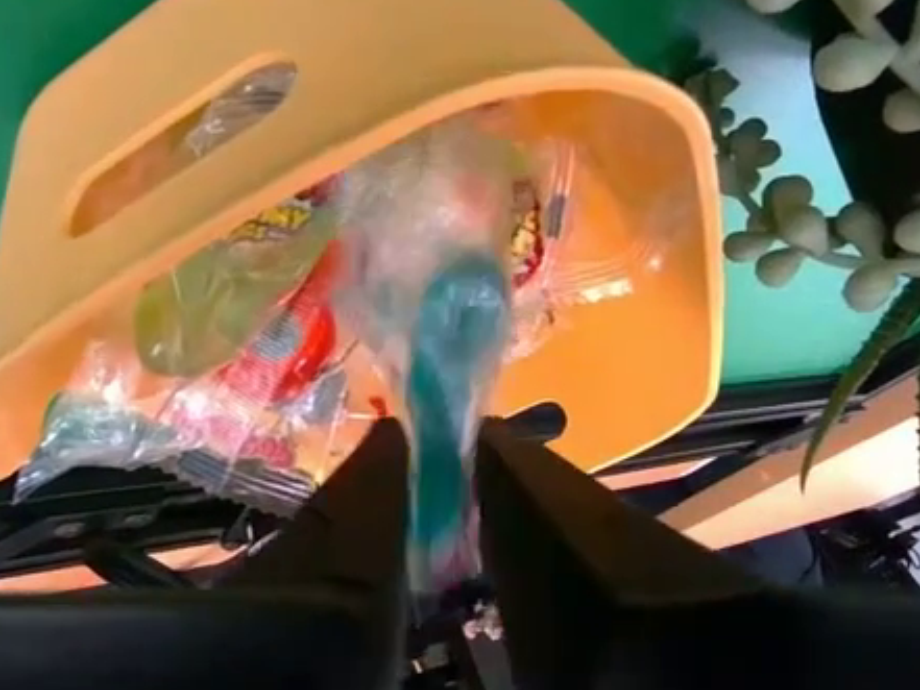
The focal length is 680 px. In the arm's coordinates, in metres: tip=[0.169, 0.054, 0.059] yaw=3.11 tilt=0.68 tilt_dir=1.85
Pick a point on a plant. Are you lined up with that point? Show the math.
Plant: pixel (914, 111)
Going straight down, the gripper lands at: (347, 168)
Error right in the image ≈ 0.080 m
Error up in the image ≈ 0.036 m
Image right, in the arm's axes = (cos(yaw), sin(yaw)) = (cos(3.11), sin(3.11)) = (-1.000, 0.032)
Image up, in the arm's axes = (-sin(yaw), cos(yaw)) = (-0.032, -1.000)
Move = error right · image right + error up · image up = 0.080 · (-1.000, 0.032) + 0.036 · (-0.032, -1.000) = (-0.081, -0.033) m
Target = tip + move = (0.169, 0.054) + (-0.081, -0.033) = (0.088, 0.021) m
Length of the move = √((-0.081)² + (-0.033)²) = 0.087 m
Lined up (within 0.02 m)? 0.087 ≥ 0.02, so no
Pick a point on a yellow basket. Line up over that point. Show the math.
Yellow basket: pixel (130, 119)
Going straight down, the gripper lands at: (347, 168)
Error right in the image ≈ -0.034 m
Error up in the image ≈ 0.047 m
Image right, in the arm's axes = (cos(yaw), sin(yaw)) = (cos(3.11), sin(3.11)) = (-1.000, 0.032)
Image up, in the arm's axes = (-sin(yaw), cos(yaw)) = (-0.032, -1.000)
Move = error right · image right + error up · image up = -0.034 · (-1.000, 0.032) + 0.047 · (-0.032, -1.000) = (0.032, -0.048) m
Target = tip + move = (0.169, 0.054) + (0.032, -0.048) = (0.201, 0.006) m
Length of the move = √(0.032² + (-0.048)²) = 0.058 m
Lined up to begin with (within 0.02 m)? 0.058 ≥ 0.02, so no
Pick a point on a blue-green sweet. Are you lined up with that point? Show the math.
Blue-green sweet: pixel (445, 392)
Going straight down, the gripper lands at: (347, 168)
Error right in the image ≈ 0.001 m
Error up in the image ≈ 0.015 m (as if seen from straight overhead; perspective puts the point's pixel below the landing spot)
Image right, in the arm's axes = (cos(yaw), sin(yaw)) = (cos(3.11), sin(3.11)) = (-1.000, 0.032)
Image up, in the arm's axes = (-sin(yaw), cos(yaw)) = (-0.032, -1.000)
Move = error right · image right + error up · image up = 0.001 · (-1.000, 0.032) + 0.015 · (-0.032, -1.000) = (-0.001, -0.015) m
Target = tip + move = (0.169, 0.054) + (-0.001, -0.015) = (0.168, 0.039) m
Length of the move = √((-0.001)² + (-0.015)²) = 0.015 m
Lined up (within 0.02 m)? 0.015 < 0.02, so yes
